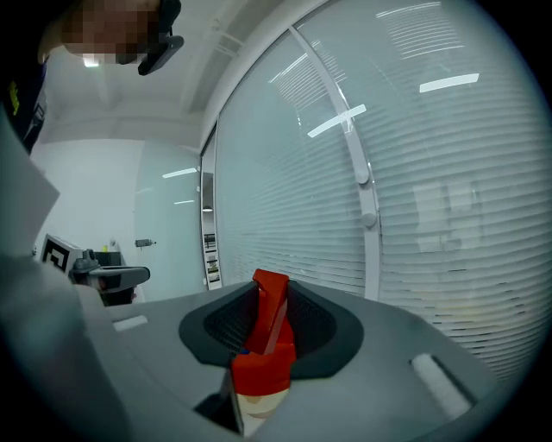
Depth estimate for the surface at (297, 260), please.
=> 442 mm
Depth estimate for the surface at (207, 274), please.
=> 1752 mm
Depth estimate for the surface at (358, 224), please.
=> 296 mm
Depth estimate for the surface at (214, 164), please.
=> 1115 mm
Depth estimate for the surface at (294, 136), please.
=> 438 mm
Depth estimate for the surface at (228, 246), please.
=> 878 mm
